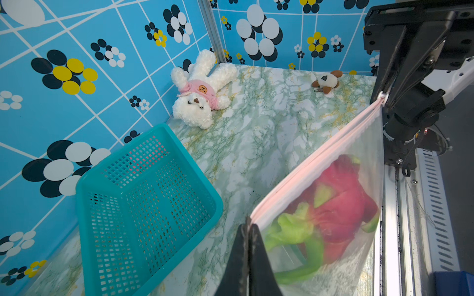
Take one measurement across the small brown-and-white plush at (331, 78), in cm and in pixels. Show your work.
True size ≈ 10.0 cm
Edges: (319, 87), (341, 71)
Size in pixels = sqrt((341 - 319)^2 + (87 - 71)^2) = 27 px
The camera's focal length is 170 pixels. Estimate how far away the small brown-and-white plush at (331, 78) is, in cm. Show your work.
Distance = focal length * true size / size in pixels = 170 * 10.0 / 27 = 63.0 cm
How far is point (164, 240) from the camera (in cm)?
41.2
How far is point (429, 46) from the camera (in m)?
0.160
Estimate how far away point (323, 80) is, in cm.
61.1
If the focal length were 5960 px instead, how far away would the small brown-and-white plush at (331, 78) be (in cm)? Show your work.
Distance = focal length * true size / size in pixels = 5960 * 10.0 / 27 = 2207.4 cm
